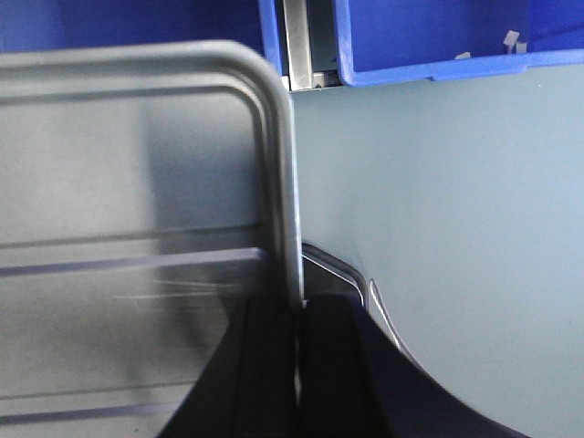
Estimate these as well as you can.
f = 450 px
<question>how far the surface at (x=565, y=393) from the surface at (x=173, y=346)
(in cm)</question>
<answer>105.3 cm</answer>
<question>What is the distance between the camera and the surface at (x=565, y=393)? (in cm)</question>
<answer>92.6 cm</answer>
<question>How do the surface at (x=236, y=324) and the surface at (x=392, y=213) compare, which is closer to the camera?</question>
<answer>the surface at (x=236, y=324)</answer>
